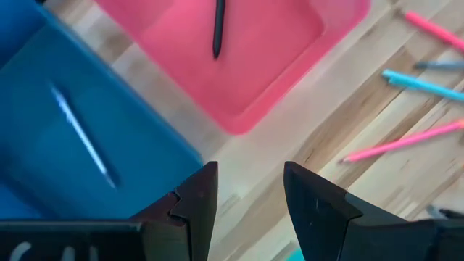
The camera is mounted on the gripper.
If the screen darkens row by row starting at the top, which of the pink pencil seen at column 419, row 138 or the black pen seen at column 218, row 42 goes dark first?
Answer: the black pen
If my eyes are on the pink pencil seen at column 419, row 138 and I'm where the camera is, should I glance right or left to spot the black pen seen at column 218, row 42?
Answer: left
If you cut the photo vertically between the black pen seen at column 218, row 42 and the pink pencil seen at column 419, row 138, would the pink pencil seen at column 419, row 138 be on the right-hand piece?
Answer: yes
